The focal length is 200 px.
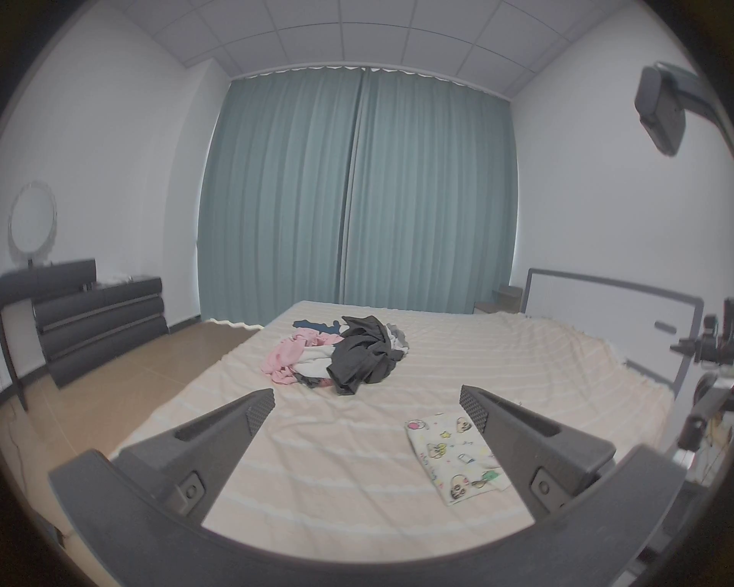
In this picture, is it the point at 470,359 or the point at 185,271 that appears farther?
the point at 185,271

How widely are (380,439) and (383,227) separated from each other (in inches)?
64.44

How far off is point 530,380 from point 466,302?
55.26 inches

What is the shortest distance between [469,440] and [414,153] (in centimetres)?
206.7

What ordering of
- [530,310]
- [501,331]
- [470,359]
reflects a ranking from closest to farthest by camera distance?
[470,359]
[501,331]
[530,310]

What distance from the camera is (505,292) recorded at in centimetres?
175.3

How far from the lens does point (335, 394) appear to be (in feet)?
1.65

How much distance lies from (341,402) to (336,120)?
7.262ft

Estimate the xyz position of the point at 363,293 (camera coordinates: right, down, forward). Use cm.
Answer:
(-2.9, -0.6, 183.4)

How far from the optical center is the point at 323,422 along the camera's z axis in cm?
40.0

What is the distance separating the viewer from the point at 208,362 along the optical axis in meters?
1.21

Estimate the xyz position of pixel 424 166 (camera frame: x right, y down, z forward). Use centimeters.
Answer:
(54.5, -118.4, 161.1)

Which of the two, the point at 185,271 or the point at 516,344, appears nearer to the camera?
the point at 516,344

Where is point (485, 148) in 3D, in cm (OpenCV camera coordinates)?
(122.7, -149.7, 156.3)

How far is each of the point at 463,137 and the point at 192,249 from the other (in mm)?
3033

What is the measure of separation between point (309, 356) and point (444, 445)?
1.352ft

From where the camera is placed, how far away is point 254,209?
1.68 meters

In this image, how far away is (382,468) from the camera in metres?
0.29

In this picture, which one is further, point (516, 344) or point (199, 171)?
point (199, 171)

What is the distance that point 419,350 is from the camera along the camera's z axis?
0.84 meters

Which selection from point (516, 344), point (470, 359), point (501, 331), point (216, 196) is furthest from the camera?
point (216, 196)

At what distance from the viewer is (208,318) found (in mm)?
1853

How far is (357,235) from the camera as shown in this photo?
5.696 ft
